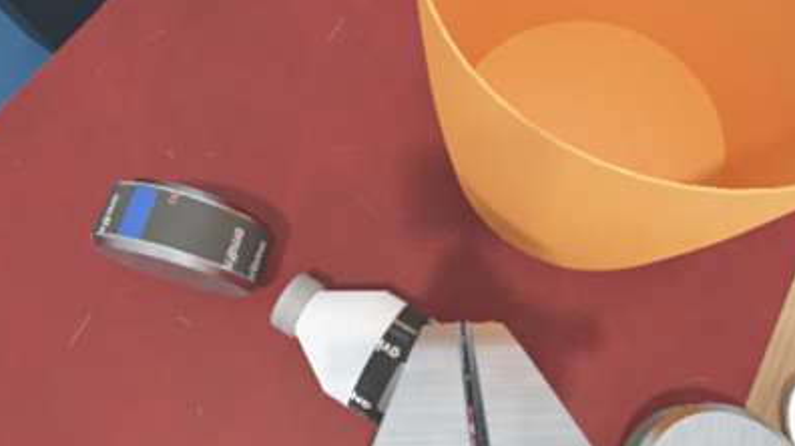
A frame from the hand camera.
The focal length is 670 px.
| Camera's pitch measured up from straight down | 17 degrees |
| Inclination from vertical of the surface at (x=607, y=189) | 2 degrees |
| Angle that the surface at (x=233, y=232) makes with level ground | 50 degrees |
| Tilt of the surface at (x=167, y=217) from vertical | 82 degrees |
